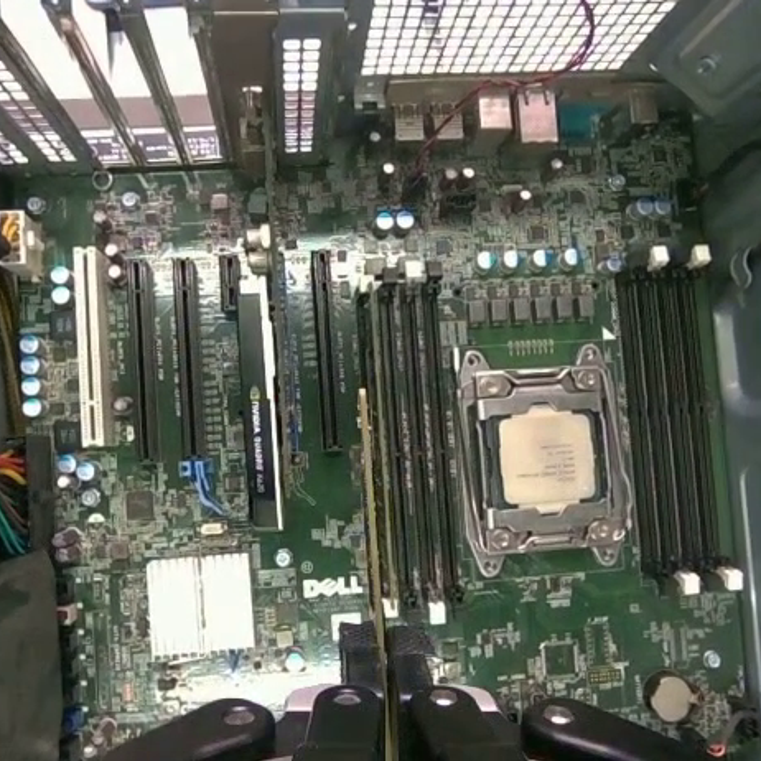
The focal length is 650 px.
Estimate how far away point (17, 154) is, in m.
0.270
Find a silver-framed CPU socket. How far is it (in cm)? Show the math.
Position in the image: (544, 463)
Edges: (537, 367), (551, 549)
Apparent size = √((551 − 537)² + (549 − 367)²) = 183 px
Actual size ≈ 8.3 cm
Distance = focal length × actual size / apparent size = 650 × 8.3 / 183 = 29.5 cm
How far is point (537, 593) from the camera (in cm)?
29.8
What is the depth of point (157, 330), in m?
0.292
